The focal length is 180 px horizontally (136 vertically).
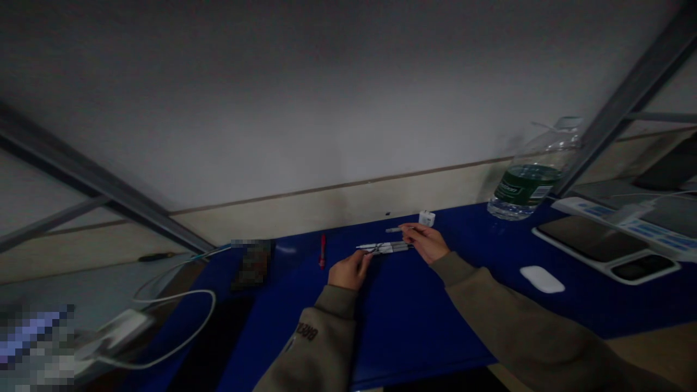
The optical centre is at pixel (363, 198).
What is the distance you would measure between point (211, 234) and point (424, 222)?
63.6cm

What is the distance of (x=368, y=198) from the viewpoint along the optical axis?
0.519 m

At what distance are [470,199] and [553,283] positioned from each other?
32.6 centimetres

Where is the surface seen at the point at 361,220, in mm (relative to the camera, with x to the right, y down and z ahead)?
(-7, 93, 566)

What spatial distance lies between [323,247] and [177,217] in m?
0.403

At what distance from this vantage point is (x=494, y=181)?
549 millimetres

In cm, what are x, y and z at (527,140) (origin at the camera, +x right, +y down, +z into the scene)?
(40.5, -19.1, 43.8)

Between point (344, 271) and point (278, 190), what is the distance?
0.280 meters

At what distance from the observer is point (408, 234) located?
380 mm

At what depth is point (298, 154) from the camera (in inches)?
14.99

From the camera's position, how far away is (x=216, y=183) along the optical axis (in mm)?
398

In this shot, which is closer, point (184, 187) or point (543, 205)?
point (184, 187)

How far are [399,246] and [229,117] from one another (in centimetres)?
52.2

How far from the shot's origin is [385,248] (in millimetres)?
455

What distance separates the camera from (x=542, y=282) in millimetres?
331

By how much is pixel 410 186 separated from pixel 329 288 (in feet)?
1.260

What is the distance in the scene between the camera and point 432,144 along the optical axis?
1.452 feet

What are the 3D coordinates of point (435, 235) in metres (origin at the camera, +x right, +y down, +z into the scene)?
(0.156, 0.107, 0.384)

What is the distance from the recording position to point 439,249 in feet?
1.158
